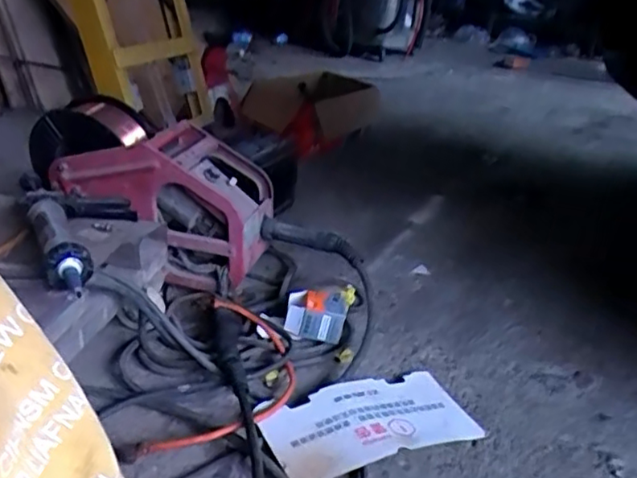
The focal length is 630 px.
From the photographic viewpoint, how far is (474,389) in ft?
3.877

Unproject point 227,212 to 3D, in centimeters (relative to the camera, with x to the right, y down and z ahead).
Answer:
(-18.0, -5.1, 122.9)

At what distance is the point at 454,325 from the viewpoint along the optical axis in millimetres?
1380

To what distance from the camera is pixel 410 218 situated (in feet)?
6.804

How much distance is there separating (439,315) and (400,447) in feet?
1.616

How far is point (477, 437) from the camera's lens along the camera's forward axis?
1046 mm

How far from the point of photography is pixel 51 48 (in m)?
2.370

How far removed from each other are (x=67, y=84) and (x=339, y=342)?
5.636ft

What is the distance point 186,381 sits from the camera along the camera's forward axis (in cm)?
111.1

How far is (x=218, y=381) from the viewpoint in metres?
1.097

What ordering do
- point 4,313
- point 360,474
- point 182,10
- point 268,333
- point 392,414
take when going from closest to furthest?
point 4,313, point 360,474, point 392,414, point 268,333, point 182,10

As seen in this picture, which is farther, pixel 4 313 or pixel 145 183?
pixel 145 183

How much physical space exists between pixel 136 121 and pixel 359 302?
62.9 centimetres

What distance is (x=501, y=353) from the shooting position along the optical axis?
129.3 centimetres

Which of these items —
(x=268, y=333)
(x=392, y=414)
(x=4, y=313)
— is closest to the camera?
(x=4, y=313)

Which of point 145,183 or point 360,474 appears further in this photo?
point 145,183

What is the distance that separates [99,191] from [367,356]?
659 millimetres

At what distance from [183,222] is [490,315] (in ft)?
2.298

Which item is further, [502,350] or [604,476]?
[502,350]

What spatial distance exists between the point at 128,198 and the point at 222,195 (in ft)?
0.682

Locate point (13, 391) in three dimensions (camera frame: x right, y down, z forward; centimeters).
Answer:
(-12.2, 6.1, 25.0)

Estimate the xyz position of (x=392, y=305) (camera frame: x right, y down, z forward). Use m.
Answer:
(0.171, 0.154, 1.453)

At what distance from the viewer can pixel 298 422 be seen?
39.98 inches
